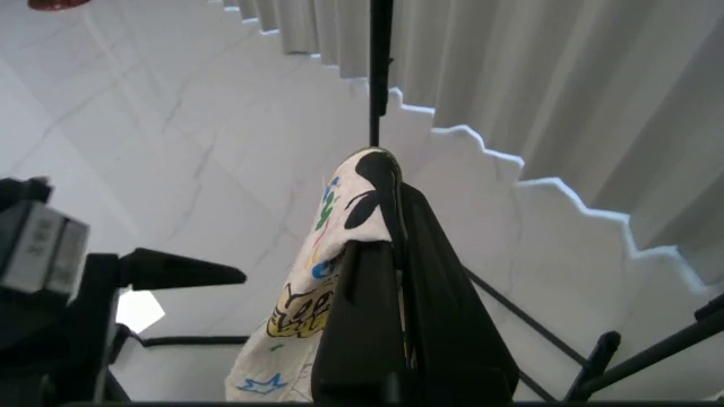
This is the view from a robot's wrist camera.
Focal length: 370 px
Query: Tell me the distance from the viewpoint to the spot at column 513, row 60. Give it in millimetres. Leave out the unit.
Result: 1164
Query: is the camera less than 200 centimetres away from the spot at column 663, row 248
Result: Yes.
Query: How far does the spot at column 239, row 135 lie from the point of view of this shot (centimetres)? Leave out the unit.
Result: 151.9
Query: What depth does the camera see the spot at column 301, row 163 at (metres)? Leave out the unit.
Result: 1.409
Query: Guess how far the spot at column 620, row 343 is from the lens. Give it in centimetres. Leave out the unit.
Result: 93.5
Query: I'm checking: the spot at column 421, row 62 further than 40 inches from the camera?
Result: Yes.
